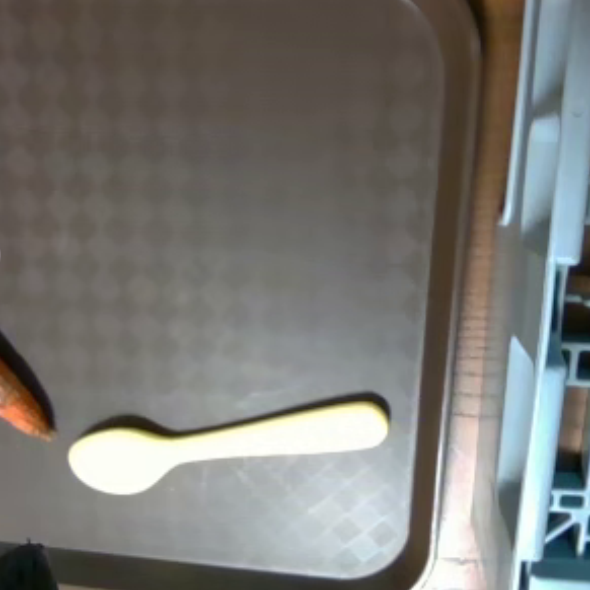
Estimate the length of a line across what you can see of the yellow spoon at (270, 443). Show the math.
Real size ~ 15.8 cm
Opposite edges: (72, 466), (386, 431)
Size in the image = sqrt((386 - 72)**2 + (466 - 431)**2) = 316 px
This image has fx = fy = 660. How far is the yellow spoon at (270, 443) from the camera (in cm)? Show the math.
Distance from the camera = focal length * real size / size in the image = 660 * 15.8 / 316 = 33.0 cm
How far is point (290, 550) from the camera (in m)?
0.332
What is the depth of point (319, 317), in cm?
29.4
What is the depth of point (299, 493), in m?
0.322
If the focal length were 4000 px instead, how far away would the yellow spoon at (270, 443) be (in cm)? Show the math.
Distance from the camera = focal length * real size / size in the image = 4000 * 15.8 / 316 = 200.0 cm
